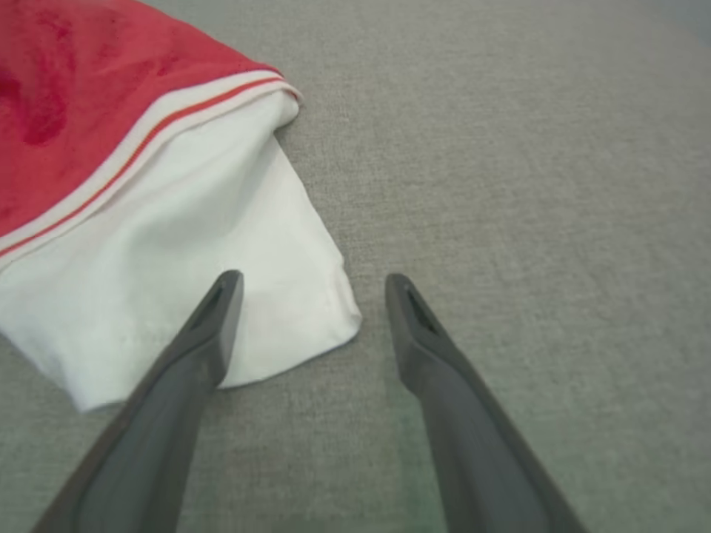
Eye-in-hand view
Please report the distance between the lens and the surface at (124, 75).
121 millimeters.
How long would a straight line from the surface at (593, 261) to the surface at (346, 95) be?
Estimated: 122 millimeters.
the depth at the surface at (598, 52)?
205 millimeters.
